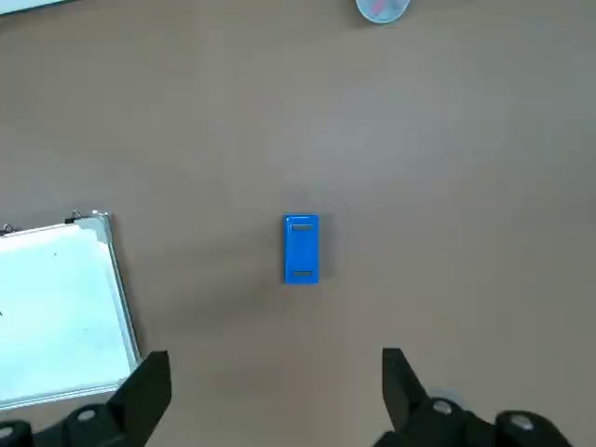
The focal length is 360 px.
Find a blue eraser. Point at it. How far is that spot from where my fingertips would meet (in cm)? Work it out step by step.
Where the fingertips would meet: pixel (279, 351), depth ~ 15.6 cm
Blue eraser: pixel (301, 227), depth ~ 55.1 cm
Forward = object depth - fingertip depth = 55.1 - 15.6 = 39.5 cm
Right of the fingertips ~ 1.2 cm
Down from the fingertips ~ -5.1 cm
Distance = sqrt(forward**2 + right**2 + down**2) = sqrt(39.5**2 + 1.2**2 + (-5.1)**2) = 39.8 cm
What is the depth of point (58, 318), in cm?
59.9
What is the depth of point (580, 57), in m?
0.549
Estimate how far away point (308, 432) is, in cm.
62.5
